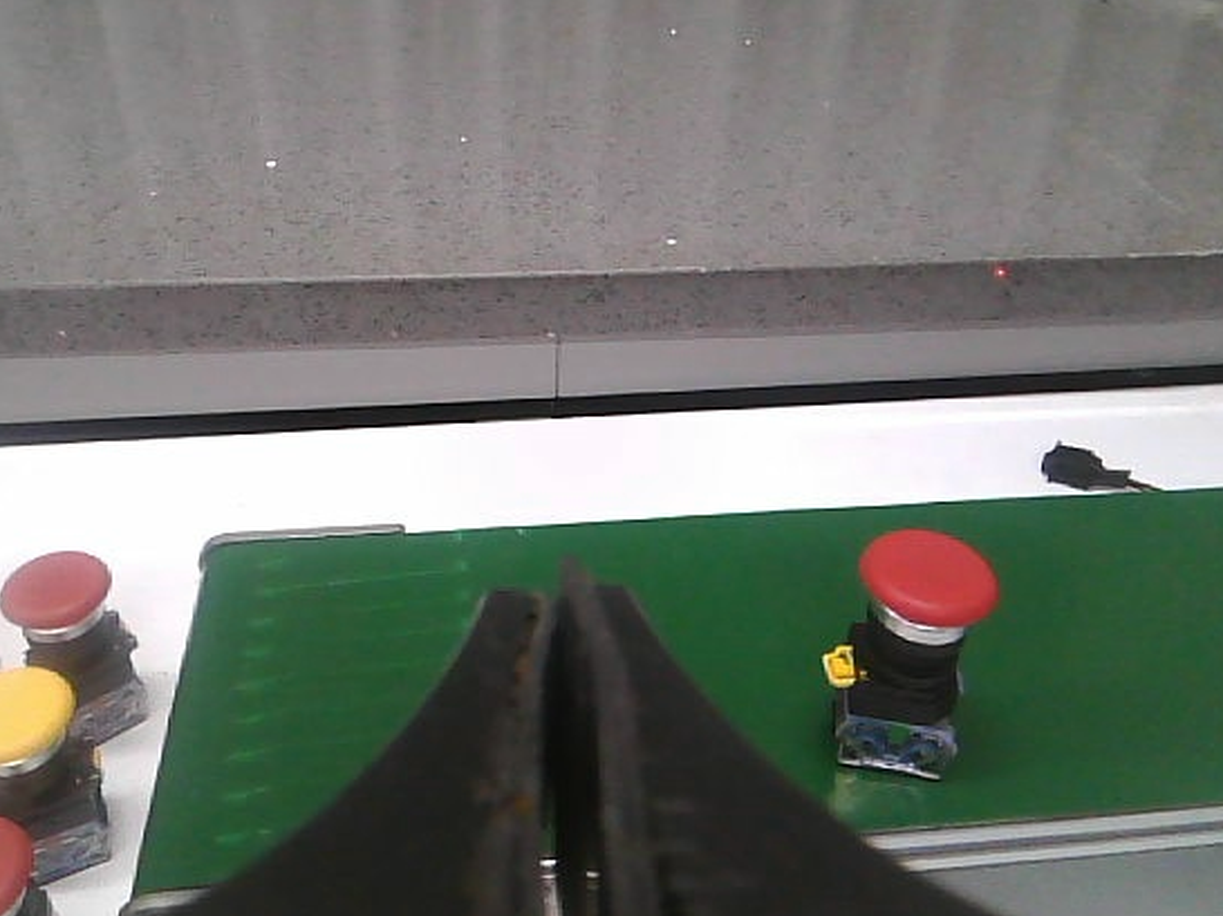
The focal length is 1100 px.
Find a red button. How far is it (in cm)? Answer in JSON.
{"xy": [932, 578], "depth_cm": 33.0}
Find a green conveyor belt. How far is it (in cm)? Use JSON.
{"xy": [1116, 670], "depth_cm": 39.0}
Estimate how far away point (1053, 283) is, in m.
0.606
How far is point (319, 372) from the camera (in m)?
0.604
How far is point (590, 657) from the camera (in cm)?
10.4
